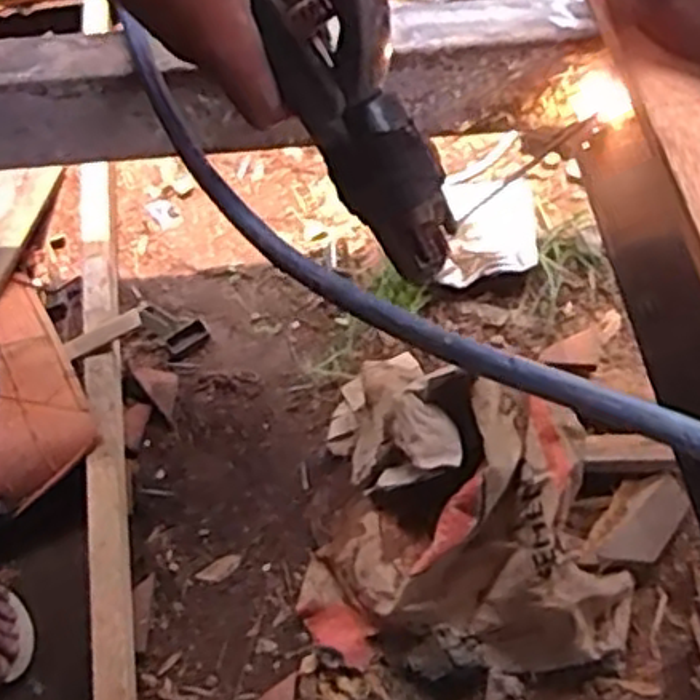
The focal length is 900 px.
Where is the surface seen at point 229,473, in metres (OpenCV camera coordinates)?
(-0.151, 0.155, 1.097)

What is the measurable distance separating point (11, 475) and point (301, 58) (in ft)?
2.509

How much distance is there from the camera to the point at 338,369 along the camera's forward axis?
3.835ft

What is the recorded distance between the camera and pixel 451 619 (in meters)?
0.931

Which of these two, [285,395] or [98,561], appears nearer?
[98,561]

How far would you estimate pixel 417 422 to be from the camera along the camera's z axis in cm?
86.2

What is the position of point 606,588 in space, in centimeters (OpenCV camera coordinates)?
(25.8, 24.5, 94.1)

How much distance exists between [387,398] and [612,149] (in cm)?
54.5

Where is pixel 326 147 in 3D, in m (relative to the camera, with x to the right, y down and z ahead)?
(-0.011, -0.089, 0.403)

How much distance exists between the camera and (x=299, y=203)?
130.3 cm

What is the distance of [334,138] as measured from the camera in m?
0.397

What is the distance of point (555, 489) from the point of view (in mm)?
871

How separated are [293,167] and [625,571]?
72.2 cm

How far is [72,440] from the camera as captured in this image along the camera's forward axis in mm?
1013

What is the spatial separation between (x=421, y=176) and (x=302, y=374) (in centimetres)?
78.6

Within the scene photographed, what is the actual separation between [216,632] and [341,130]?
74.8 cm

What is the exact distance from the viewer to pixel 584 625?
2.997 ft

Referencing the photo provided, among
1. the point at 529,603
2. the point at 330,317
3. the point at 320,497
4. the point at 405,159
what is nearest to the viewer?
the point at 405,159

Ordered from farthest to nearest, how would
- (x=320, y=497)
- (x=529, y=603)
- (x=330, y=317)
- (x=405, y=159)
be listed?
(x=330, y=317)
(x=320, y=497)
(x=529, y=603)
(x=405, y=159)

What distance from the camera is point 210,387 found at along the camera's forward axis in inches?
45.45

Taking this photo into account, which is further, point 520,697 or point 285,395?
point 285,395

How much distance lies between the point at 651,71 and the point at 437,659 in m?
0.671

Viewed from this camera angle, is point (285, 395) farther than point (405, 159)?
Yes
